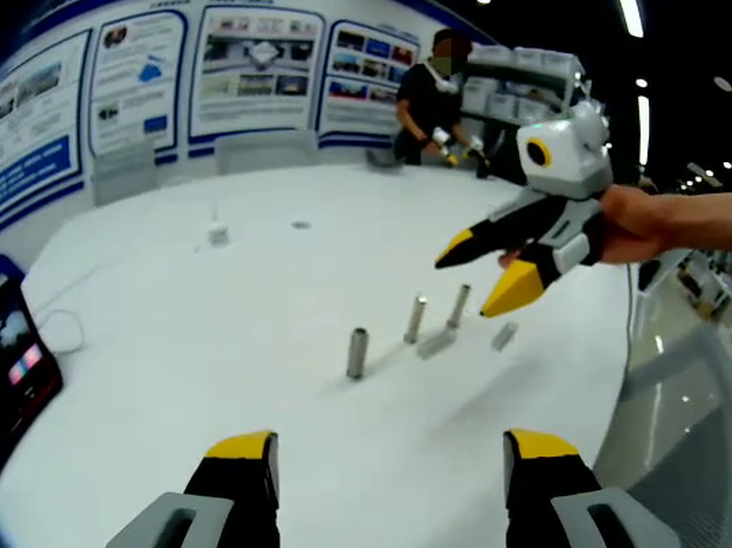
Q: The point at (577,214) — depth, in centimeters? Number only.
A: 17.4
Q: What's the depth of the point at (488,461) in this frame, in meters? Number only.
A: 0.190
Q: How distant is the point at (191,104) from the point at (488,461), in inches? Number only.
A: 88.3
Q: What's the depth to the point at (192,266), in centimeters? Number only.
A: 39.6
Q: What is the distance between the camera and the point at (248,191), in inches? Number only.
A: 29.4
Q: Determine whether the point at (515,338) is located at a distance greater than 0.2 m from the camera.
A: Yes
